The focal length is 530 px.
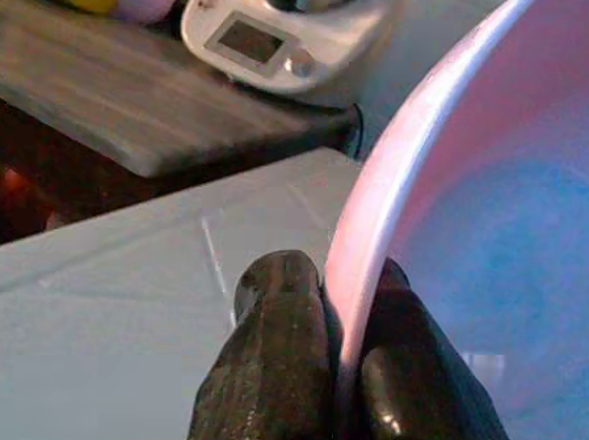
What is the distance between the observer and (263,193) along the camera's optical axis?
0.433 meters

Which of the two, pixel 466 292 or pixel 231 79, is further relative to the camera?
pixel 231 79

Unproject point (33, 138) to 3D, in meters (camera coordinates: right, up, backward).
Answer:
(-0.218, 0.069, -0.432)

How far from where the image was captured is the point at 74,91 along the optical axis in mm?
491

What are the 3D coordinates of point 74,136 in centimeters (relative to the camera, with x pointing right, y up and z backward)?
(-17.5, 6.6, -41.3)

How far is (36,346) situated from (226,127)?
0.389 m

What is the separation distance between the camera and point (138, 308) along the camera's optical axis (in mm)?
230

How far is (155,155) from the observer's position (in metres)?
0.421

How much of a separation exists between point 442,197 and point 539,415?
6.6 cm

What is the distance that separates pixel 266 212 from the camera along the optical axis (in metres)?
0.394

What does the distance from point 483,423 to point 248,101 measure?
67.8 cm

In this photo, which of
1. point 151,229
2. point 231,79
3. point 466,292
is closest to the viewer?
point 466,292

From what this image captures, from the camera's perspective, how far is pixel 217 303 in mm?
258

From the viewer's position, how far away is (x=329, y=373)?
0.065 m

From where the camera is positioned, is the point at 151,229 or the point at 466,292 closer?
the point at 466,292

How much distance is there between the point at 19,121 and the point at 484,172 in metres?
0.419

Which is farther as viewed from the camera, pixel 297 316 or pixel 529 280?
pixel 529 280

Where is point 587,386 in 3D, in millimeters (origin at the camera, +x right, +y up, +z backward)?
(76, -44, -140)

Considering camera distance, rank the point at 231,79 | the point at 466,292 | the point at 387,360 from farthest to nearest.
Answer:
the point at 231,79
the point at 466,292
the point at 387,360

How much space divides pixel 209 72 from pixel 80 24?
0.693 feet

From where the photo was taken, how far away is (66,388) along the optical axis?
17.5 cm

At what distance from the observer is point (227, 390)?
2.45 inches
